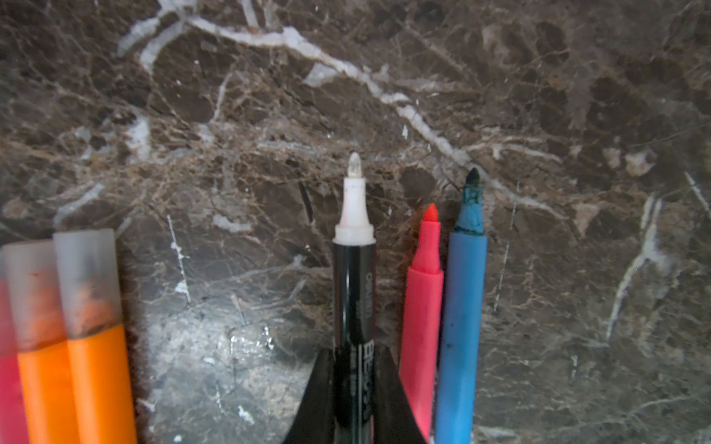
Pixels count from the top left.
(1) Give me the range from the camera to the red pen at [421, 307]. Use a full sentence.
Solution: In this image, the depth of the red pen at [421, 307] is roughly 4.0 in.
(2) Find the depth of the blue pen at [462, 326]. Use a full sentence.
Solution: In camera coordinates, the blue pen at [462, 326] has a depth of 4.1 in.
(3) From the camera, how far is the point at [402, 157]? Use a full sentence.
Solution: The camera sees the point at [402, 157] at a depth of 4.3 in.
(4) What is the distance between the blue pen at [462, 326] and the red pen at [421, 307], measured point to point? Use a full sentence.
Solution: The straight-line distance between the blue pen at [462, 326] and the red pen at [421, 307] is 0.8 in.
